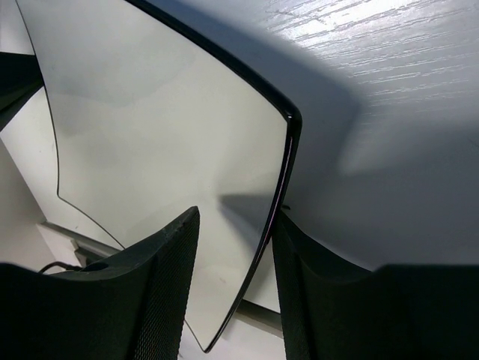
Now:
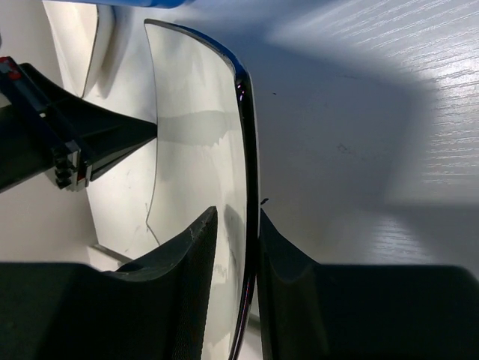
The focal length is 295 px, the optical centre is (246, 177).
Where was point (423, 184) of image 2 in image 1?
[385, 150]
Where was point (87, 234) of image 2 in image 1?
[31, 210]
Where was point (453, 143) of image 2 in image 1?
[422, 97]
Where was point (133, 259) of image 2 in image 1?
[85, 234]
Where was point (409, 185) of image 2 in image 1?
[367, 152]
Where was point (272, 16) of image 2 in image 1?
out of view
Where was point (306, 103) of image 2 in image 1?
[233, 50]
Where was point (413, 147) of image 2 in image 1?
[371, 104]
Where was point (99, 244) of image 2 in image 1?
[48, 221]
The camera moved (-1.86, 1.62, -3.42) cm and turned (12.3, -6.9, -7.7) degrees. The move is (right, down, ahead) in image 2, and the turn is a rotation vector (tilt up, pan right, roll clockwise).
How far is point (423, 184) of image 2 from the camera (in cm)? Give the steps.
In image 1: (385, 150)
Lens distortion: small
Corrected for the turn = (385, 150) rotated by (-12.3, 6.9, 7.7) degrees = (431, 237)
Shift in y = 237 - 184 = 53 px
Pixels from centre = 237 - 177 = 60 px
Depth = (focal length * move down - pixels from centre * move ahead) / shift = (295 * 1.62 - 60 * (-3.42)) / 53 = (477.9 - (-205.2)) / 53 = 683.1 / 53 = 12.9 cm
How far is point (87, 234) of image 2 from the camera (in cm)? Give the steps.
In image 1: (31, 210)
Lens distortion: small
Corrected for the turn = (31, 210) rotated by (-12.3, 6.9, 7.7) degrees = (68, 245)
Shift in x = 68 - 87 = -19 px
Pixels from centre = 68 - 246 = -178 px
Depth = (focal length * move right - pixels from centre * move ahead) / shift = (295 * (-1.86) - (-178) * (-3.42)) / (-19) = (-548.7 - 608.76) / (-19) = -1157.46 / (-19) = 60.9 cm
